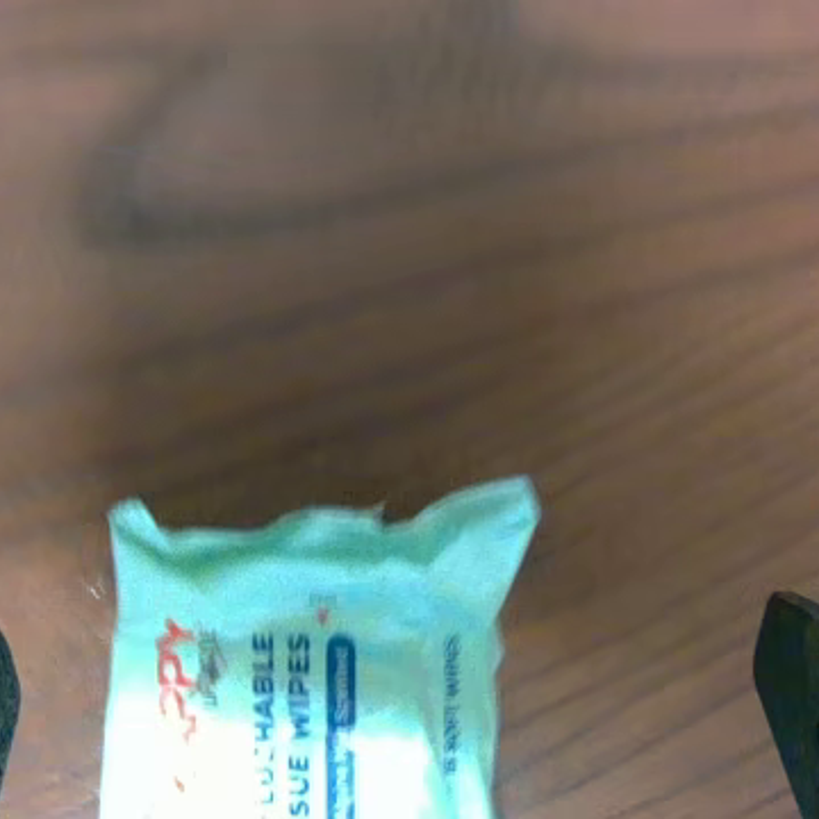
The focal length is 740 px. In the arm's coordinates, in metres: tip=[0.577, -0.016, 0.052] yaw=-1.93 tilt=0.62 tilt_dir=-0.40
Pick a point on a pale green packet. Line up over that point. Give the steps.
Pale green packet: pixel (305, 658)
Going straight down, the gripper lands at: (359, 633)
Gap right in the picture: about -0.011 m
Gap up in the picture: about -0.004 m
Picture right, in the arm's axes = (cos(yaw), sin(yaw)) = (cos(-1.93), sin(-1.93)) = (-0.352, -0.936)
Picture up, in the arm's axes = (-sin(yaw), cos(yaw)) = (0.936, -0.352)
Move = gap right * picture right + gap up * picture up = -0.011 * (-0.352, -0.936) + (-0.004) * (0.936, -0.352) = (0.000, 0.012) m
New position = tip + move = (0.577, -0.016) + (0.000, 0.012) = (0.577, -0.004) m
Length of the move = sqrt(0.000^2 + 0.012^2) = 0.012 m
Lined up before moving (within 0.02 m)? 0.012 < 0.02, so yes
